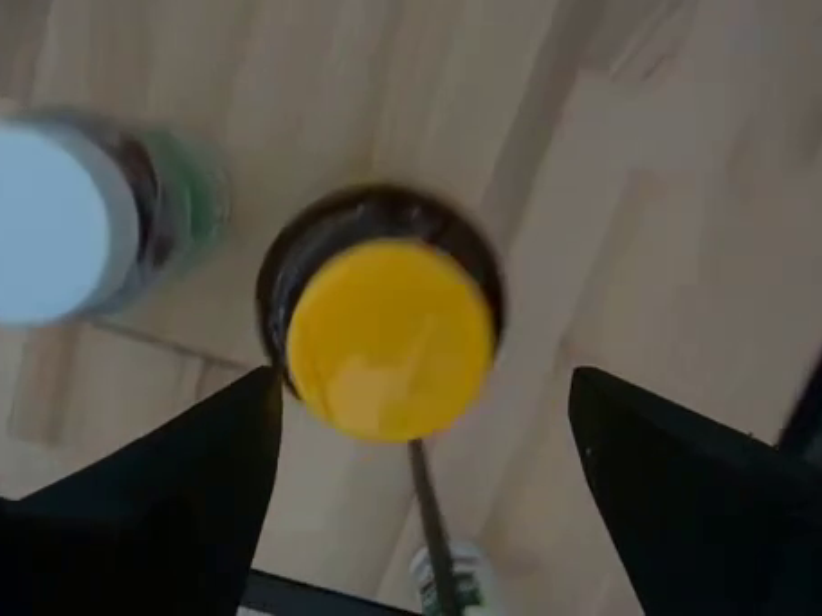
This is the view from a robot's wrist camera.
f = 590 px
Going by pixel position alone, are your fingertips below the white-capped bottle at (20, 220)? Yes
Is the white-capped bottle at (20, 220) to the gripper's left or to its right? left
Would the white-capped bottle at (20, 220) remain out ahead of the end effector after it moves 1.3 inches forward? Yes
